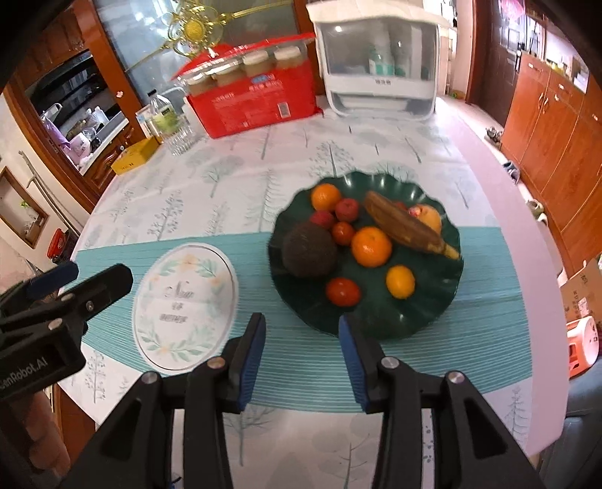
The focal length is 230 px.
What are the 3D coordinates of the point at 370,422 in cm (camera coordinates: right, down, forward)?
(7.1, 16.9, 18.6)

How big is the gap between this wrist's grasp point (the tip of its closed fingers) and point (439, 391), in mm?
83

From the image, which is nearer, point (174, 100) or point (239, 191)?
point (239, 191)

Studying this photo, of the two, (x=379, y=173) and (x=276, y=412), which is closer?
(x=276, y=412)

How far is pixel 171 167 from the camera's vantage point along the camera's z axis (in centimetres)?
49.4

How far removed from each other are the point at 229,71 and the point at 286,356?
536mm

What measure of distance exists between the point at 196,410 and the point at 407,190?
333 mm

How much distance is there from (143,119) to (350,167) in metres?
0.751

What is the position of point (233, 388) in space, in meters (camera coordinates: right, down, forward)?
(-0.023, 0.044, 0.067)

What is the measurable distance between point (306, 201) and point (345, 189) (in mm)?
62

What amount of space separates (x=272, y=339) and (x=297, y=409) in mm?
86

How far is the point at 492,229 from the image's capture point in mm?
262

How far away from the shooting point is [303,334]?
9.77 inches

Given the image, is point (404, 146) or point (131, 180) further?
point (131, 180)

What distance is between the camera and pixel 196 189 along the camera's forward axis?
41.6 centimetres

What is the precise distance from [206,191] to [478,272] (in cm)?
47.3

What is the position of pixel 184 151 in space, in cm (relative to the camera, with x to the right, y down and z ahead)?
(-32.1, -29.5, 52.2)

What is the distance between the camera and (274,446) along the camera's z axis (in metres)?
0.187

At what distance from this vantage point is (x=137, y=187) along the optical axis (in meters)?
0.495

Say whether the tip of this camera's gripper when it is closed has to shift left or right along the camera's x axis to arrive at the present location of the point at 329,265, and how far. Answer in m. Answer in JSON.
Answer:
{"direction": "right", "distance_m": 0.028}

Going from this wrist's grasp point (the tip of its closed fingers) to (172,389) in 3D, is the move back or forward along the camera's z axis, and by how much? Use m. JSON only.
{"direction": "back", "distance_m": 0.066}

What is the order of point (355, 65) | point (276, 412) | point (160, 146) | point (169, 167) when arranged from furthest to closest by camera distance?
point (160, 146) > point (169, 167) > point (355, 65) > point (276, 412)

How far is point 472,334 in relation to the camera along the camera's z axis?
0.204m

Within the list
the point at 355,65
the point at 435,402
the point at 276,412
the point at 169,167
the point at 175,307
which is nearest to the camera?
the point at 435,402

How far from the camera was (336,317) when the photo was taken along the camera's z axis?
23.2 cm

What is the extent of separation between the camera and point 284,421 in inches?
7.90

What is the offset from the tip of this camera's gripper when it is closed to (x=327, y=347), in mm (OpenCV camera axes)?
(26, 60, 107)
